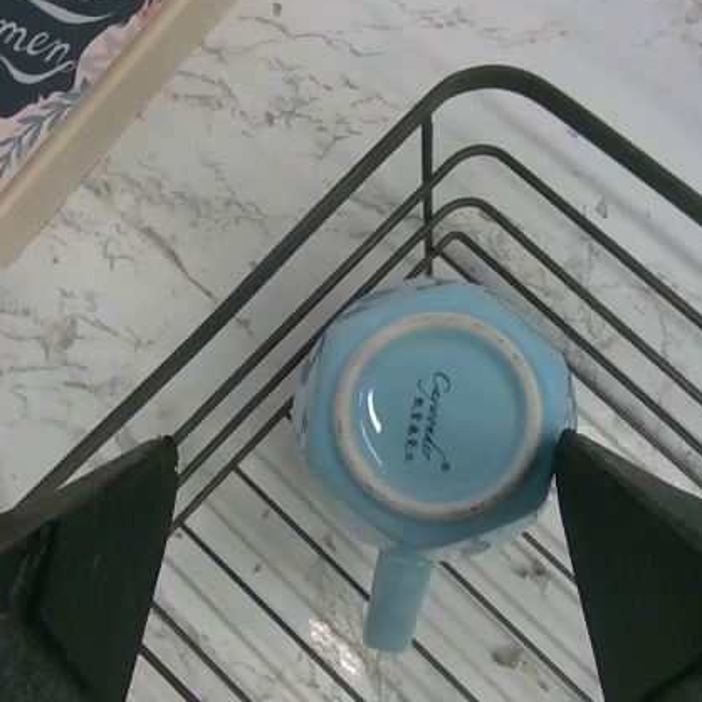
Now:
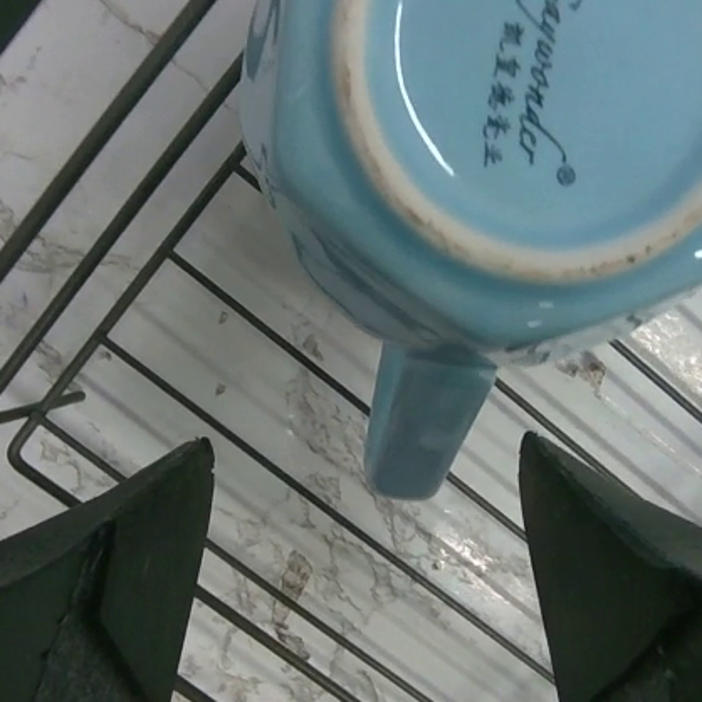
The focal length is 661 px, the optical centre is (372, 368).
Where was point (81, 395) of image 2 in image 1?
hidden
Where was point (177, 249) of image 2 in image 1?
[240, 465]
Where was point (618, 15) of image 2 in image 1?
[468, 398]
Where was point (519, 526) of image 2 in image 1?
[482, 701]
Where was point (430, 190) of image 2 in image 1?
[379, 471]
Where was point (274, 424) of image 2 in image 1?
[295, 598]
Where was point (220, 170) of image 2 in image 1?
[276, 410]
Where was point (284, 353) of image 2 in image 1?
[308, 544]
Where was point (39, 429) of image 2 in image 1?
hidden
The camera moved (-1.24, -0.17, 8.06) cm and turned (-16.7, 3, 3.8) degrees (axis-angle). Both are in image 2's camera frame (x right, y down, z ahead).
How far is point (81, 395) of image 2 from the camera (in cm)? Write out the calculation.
Match in image 1: hidden, so can't triangulate
Estimated depth ≈ 20.7 cm
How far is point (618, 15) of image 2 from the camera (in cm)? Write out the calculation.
Match in image 1: (468, 398)
Lens distortion: small
Without the rotation = (468, 398) rotated by (16.7, -3, -3.8) degrees = (430, 197)
Parallax in x = 430 − 618 = -188 px
Pixels from centre = 430 − 372 = 58 px
Depth = (focal length × move right − pixels from centre × move ahead) ÷ parallax = (661 × (-1.24) − 58 × 8.06) ÷ (-188) = (-819.64 − 467.48) ÷ (-188) = -1287.12 ÷ (-188) = 6.8 cm
